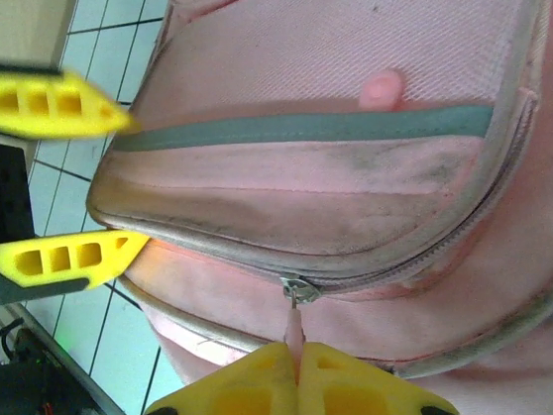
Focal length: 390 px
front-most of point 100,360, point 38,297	point 38,297
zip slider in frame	yes
